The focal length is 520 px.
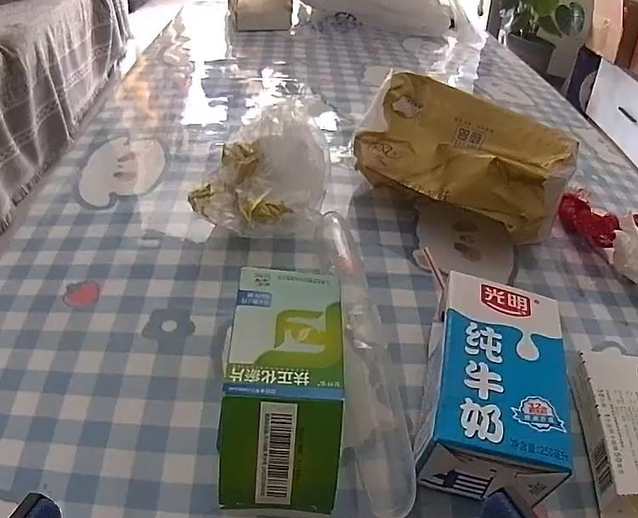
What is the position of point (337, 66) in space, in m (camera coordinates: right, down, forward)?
(0.029, -0.256, 0.656)

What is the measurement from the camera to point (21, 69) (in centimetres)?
109.7

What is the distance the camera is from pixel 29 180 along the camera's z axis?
123.1 cm

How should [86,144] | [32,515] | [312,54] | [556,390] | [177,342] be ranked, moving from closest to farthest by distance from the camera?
[32,515] → [556,390] → [177,342] → [86,144] → [312,54]

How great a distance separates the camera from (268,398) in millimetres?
195

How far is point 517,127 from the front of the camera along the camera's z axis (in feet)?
1.16

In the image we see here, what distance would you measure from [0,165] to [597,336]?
4.094ft

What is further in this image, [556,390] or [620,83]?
[620,83]

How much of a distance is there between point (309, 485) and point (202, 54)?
24.91 inches

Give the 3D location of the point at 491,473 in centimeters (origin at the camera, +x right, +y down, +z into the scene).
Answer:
(7.5, 8.7, 19.8)

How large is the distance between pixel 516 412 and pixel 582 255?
22.6cm

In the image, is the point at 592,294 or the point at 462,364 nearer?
the point at 462,364

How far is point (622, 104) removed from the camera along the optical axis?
64.42 inches

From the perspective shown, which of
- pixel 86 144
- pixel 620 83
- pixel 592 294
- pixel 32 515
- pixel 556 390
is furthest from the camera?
pixel 620 83

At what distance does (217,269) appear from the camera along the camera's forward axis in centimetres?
32.2

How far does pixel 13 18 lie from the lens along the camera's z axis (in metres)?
1.21

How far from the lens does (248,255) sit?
0.34m

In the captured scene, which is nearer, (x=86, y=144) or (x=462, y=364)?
(x=462, y=364)

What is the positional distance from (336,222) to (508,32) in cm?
207.7

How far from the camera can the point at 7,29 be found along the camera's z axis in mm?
1104

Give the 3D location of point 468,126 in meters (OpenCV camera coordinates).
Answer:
(0.113, -0.103, 0.374)

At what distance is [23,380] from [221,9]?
86.4cm

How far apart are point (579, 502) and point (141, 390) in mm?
232
